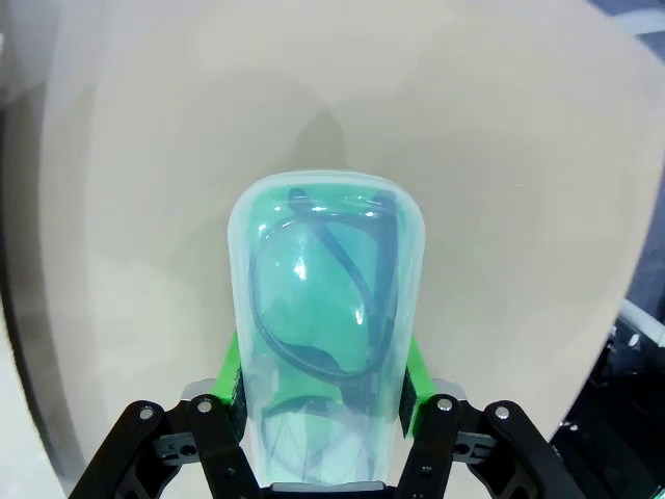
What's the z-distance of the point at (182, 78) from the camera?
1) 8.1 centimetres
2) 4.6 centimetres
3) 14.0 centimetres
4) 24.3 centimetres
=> 3
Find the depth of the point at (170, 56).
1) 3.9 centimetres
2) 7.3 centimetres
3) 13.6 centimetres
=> 3
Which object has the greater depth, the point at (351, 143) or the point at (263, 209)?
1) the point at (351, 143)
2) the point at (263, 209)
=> 1
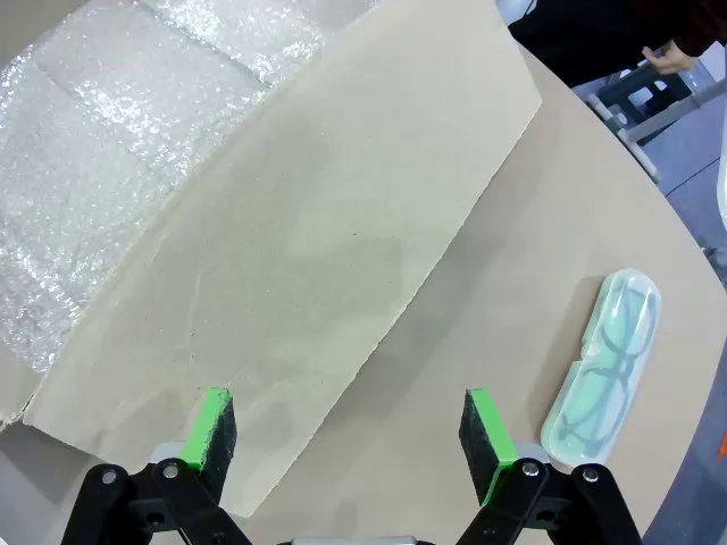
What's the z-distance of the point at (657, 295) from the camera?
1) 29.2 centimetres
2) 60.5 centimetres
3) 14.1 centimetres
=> 1
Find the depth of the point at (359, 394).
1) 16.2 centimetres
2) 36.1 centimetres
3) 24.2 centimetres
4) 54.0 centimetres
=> 3
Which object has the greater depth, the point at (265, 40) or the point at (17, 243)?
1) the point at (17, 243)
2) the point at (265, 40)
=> 2
